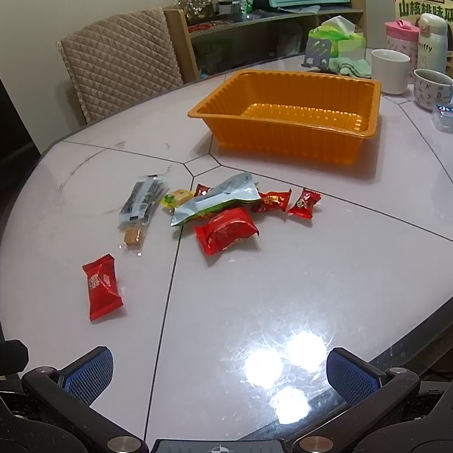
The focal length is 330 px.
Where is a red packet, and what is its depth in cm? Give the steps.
Pixel: (104, 287)
Opposite edges: (87, 290), (117, 284)
Apparent size = √((117 − 87)² + (290 − 284)²) = 31 px
Actual size ≈ 3.4 cm
Distance from the camera = focal length × actual size ÷ apparent size = 330 × 3.4 ÷ 31 = 36.2 cm
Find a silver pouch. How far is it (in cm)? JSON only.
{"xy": [217, 199], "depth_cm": 38.3}
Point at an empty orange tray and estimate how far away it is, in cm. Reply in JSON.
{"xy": [290, 142], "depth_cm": 43.5}
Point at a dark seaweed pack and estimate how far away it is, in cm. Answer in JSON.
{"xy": [142, 200], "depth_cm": 41.4}
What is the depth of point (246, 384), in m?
0.27
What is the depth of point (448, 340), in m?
0.26
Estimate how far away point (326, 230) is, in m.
0.36
